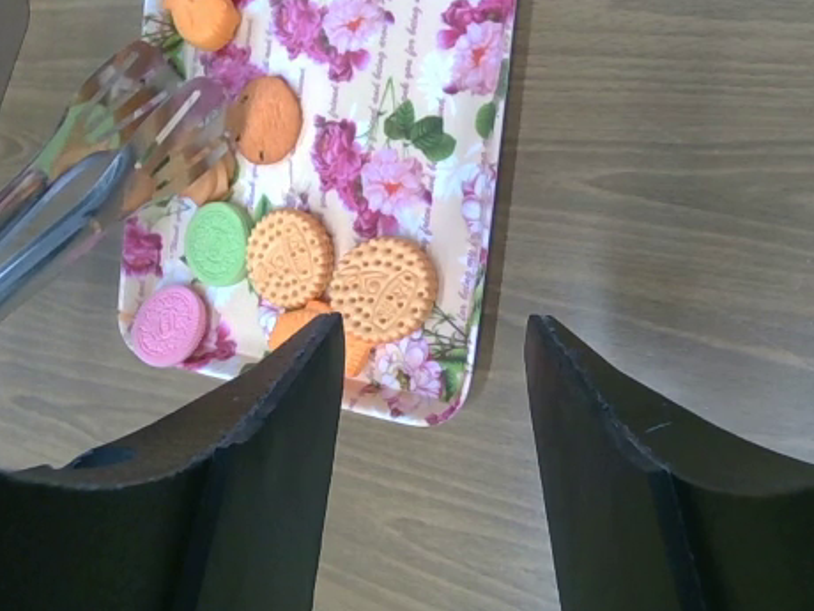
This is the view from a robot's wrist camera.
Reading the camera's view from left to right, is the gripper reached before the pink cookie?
No
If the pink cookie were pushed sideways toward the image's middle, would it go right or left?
Right
